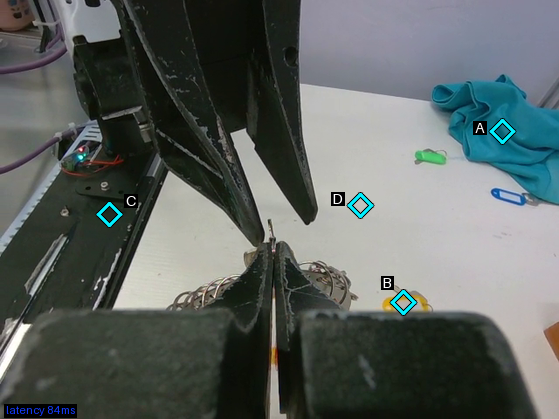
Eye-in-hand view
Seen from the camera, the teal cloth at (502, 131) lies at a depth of 53.4 cm.
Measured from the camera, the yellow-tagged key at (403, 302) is 36.1 cm away.
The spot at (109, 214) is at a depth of 39.6 cm.
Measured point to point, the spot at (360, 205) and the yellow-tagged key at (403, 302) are 14.0 cm apart.
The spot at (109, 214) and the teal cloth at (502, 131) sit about 58.3 cm from each other.
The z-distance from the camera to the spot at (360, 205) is 45.1 cm.
